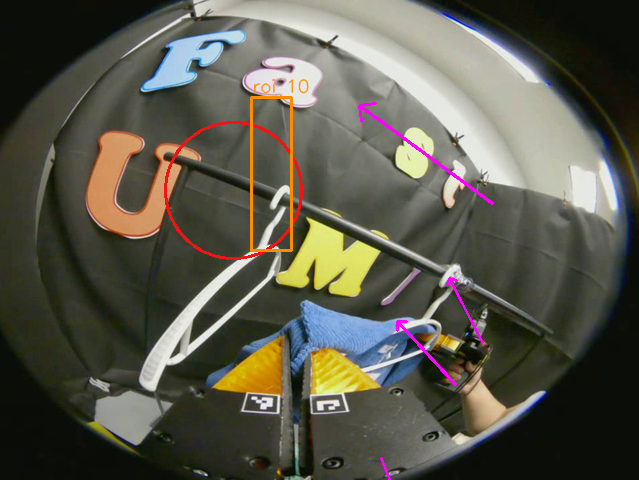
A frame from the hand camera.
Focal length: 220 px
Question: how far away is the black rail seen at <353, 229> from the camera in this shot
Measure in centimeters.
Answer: about 22.7 cm

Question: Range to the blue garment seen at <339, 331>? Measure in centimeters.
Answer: about 14.2 cm

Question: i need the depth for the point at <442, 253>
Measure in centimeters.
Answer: about 83.9 cm

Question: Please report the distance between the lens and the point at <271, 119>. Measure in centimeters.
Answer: about 45.8 cm

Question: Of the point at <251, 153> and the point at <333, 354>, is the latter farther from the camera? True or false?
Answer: false

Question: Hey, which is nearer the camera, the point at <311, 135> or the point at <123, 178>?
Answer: the point at <123, 178>

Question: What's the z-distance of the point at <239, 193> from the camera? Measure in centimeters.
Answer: about 48.3 cm

